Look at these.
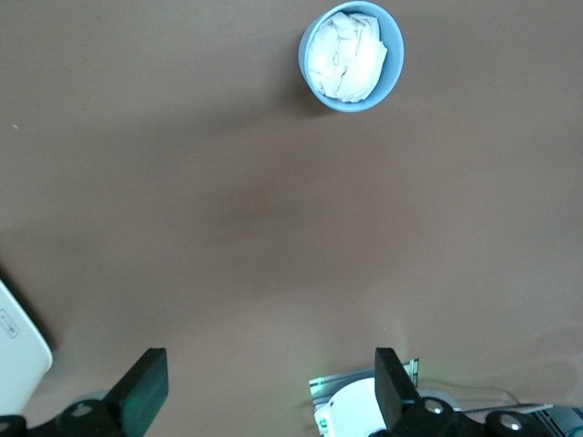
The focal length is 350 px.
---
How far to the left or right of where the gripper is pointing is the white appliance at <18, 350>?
left: 12.4 in
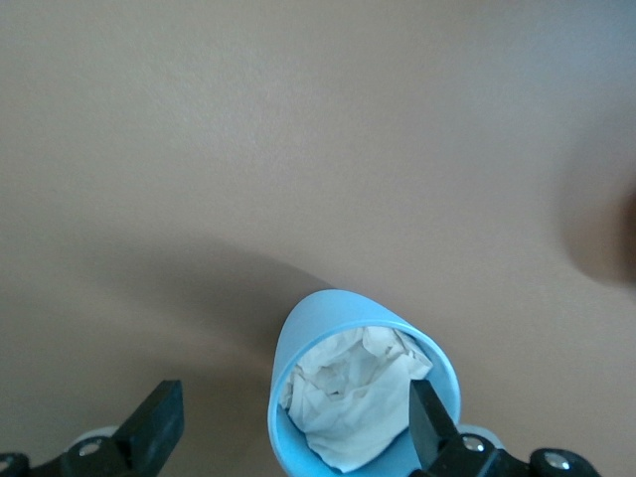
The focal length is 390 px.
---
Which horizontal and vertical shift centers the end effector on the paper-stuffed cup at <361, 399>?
right: 1.2 in and down: 0.6 in
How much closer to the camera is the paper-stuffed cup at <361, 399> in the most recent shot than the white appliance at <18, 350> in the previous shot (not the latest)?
8.9 in
